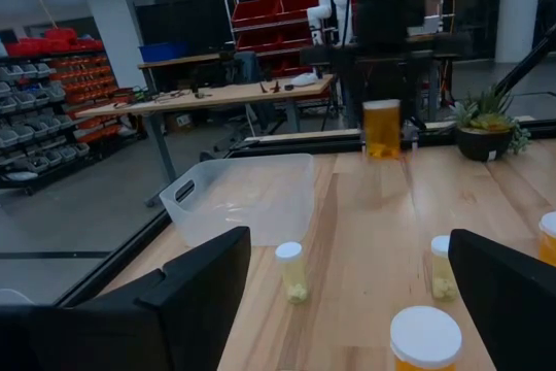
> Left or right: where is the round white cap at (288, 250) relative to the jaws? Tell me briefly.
Left!
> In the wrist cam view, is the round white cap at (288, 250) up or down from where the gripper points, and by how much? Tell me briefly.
Approximately 114 mm down.
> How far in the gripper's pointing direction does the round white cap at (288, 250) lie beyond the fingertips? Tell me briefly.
190 mm from the fingertips.
